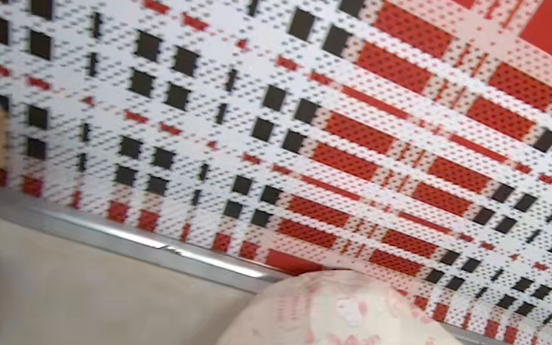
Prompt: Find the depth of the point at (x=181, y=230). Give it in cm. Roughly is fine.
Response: Approximately 51cm.

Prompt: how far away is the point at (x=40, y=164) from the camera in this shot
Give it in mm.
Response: Approximately 477mm.

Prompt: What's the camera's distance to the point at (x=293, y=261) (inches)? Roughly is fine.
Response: Approximately 21in.

